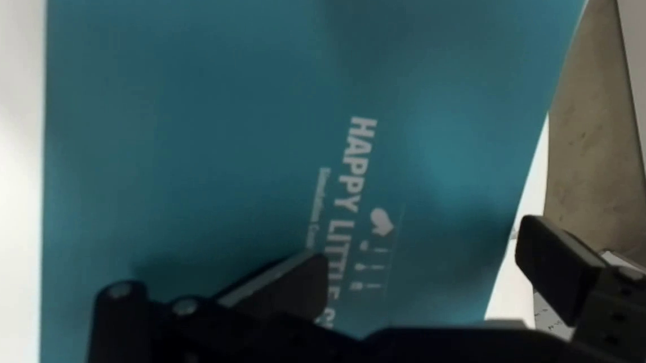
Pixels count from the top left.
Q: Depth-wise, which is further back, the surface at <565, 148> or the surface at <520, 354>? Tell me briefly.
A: The surface at <565, 148>, I'd say.
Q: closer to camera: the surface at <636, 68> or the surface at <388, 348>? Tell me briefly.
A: The surface at <388, 348> sits closer.
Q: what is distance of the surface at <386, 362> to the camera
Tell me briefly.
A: The depth is 7.6 centimetres.
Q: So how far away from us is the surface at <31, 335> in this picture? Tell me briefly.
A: The surface at <31, 335> sits about 27.1 centimetres away.
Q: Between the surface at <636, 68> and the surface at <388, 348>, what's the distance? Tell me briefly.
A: Just about 154.0 centimetres.
